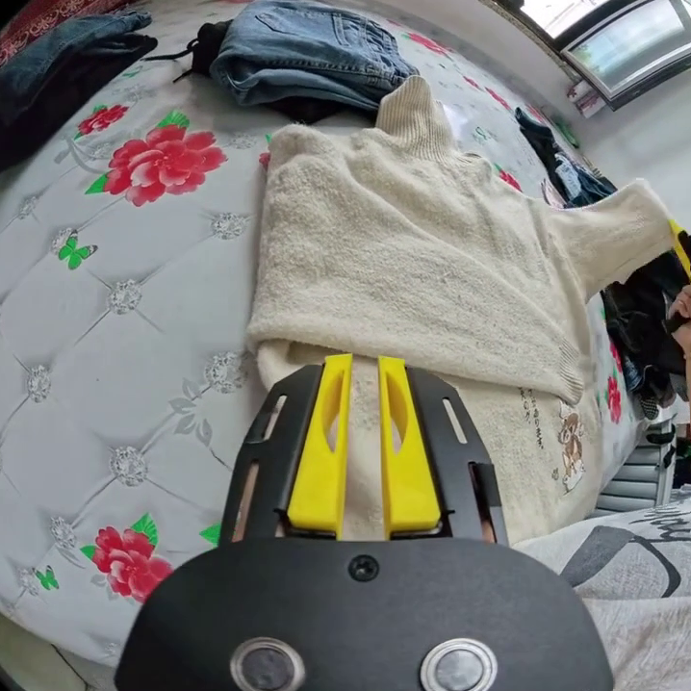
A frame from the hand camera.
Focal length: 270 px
[request] the depth at the point at 147,355? Roughly is fine.
[reply] approx. 20 cm
[request] Of the two, the point at 396,236 and the point at 149,284, which is closest to the camera?
[reply] the point at 149,284
[request] Depth to the point at 561,182, please. Roughly is fine.
[reply] approx. 61 cm
[request] What depth would a depth sensor at the camera report for the point at 527,189? Roughly is fine.
[reply] approx. 51 cm
[request] What depth would a depth sensor at the camera report for the point at 402,217? Roughly is fine.
[reply] approx. 29 cm
